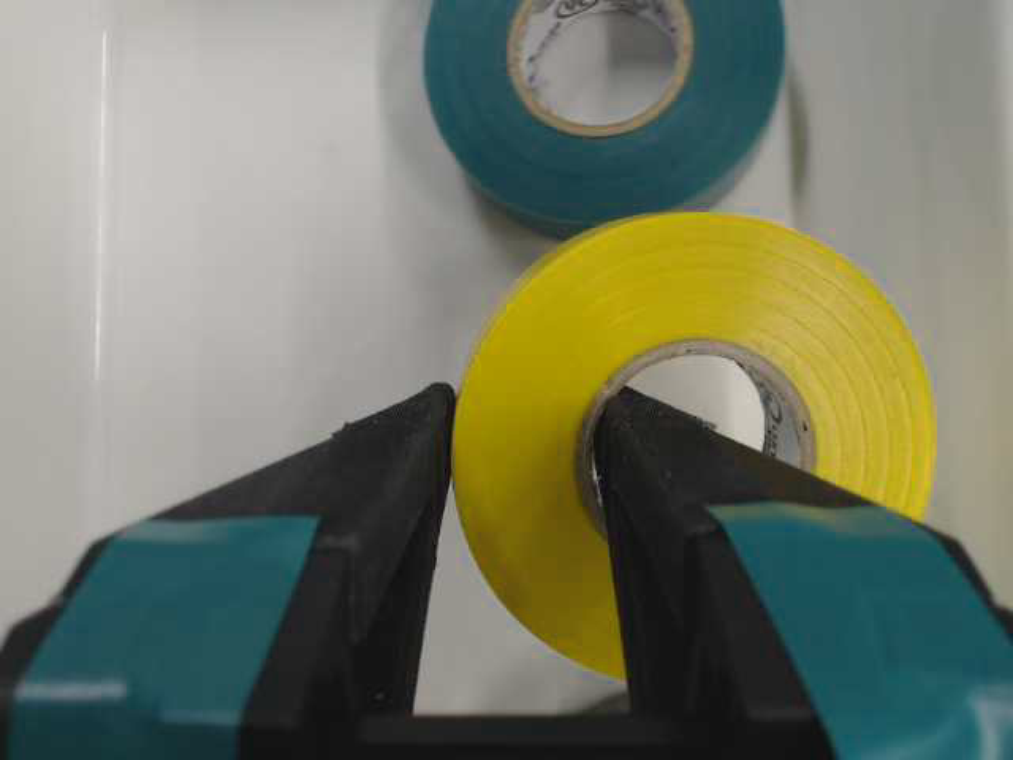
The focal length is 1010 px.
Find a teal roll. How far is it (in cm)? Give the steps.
Pixel: (564, 181)
Edge pixels: (436, 118), (768, 118)
Size in pixels = 768 - 436 = 332 px
Physical size ≈ 6.5 cm
Depth = focal length × physical size / size in pixels = 1010 × 6.5 / 332 = 19.8 cm
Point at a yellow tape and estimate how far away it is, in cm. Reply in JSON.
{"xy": [644, 284], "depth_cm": 13.2}
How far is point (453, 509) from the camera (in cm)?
21.4
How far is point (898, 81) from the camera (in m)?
0.204
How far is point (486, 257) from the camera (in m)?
0.217
